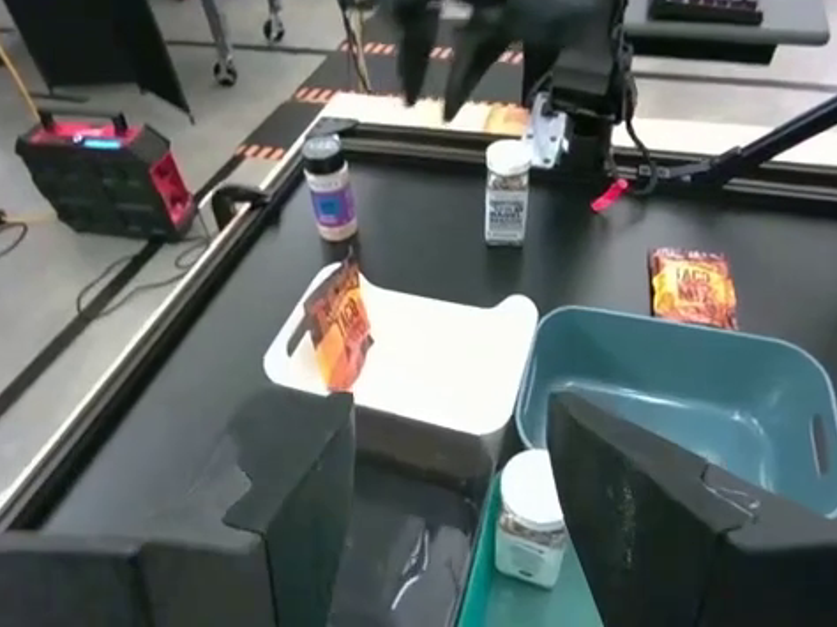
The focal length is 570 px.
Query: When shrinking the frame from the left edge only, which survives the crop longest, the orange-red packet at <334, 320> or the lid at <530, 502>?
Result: the lid
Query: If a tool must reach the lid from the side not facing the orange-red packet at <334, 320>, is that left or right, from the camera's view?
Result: right
